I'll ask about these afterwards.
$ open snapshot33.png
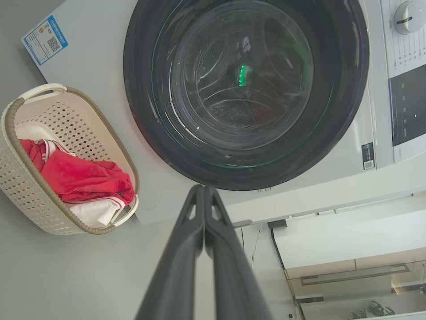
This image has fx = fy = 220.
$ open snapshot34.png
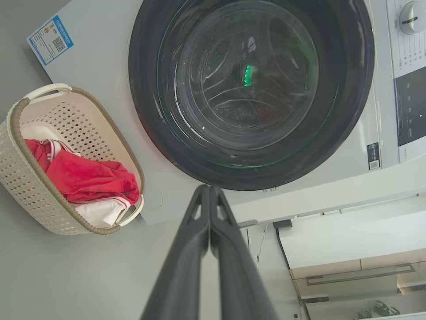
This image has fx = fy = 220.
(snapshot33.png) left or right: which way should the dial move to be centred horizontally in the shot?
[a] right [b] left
[b] left
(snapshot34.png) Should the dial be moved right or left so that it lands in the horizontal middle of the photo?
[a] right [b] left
[b] left
